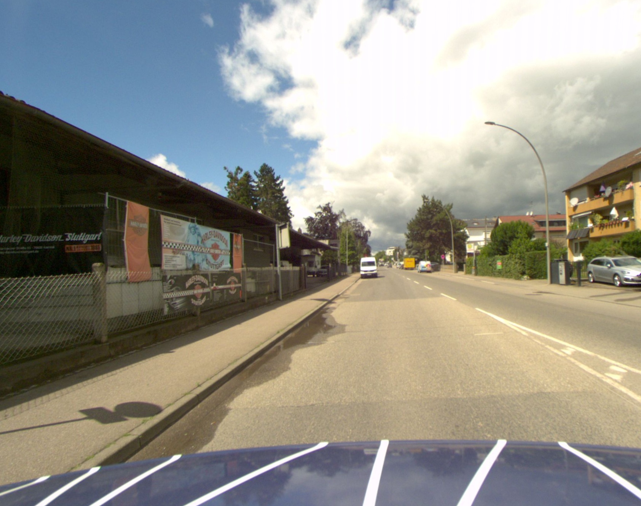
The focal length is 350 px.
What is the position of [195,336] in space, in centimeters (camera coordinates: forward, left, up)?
(860, 275, -195)

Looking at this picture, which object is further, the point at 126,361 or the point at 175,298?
the point at 175,298

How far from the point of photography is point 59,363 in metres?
6.15

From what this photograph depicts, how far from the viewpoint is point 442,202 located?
176ft

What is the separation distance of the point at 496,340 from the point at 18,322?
31.3 ft

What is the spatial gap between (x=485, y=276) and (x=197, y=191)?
27.2m

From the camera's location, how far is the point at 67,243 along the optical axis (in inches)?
310

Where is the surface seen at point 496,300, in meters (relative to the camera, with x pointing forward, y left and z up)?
(13.00, -7.25, -1.96)

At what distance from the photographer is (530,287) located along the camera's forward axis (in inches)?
715

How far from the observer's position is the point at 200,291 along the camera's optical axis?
9.14m

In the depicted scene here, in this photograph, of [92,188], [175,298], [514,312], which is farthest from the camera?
[92,188]

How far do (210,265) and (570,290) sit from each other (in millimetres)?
16392

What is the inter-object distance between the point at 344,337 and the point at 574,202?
3720cm

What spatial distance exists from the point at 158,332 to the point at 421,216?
49542 millimetres

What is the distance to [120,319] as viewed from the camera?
27.2 ft

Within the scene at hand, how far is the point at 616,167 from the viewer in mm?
28310

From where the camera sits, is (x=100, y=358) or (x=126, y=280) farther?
(x=126, y=280)

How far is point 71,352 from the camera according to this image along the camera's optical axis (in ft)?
23.0

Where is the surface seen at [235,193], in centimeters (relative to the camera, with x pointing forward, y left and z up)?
(7014, 1492, 1099)

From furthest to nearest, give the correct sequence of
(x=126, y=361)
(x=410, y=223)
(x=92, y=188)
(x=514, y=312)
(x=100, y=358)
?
(x=410, y=223) > (x=92, y=188) > (x=514, y=312) > (x=126, y=361) > (x=100, y=358)

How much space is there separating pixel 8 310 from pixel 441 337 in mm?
8744

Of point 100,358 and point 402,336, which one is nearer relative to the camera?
point 100,358

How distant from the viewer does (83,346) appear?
7.53 metres
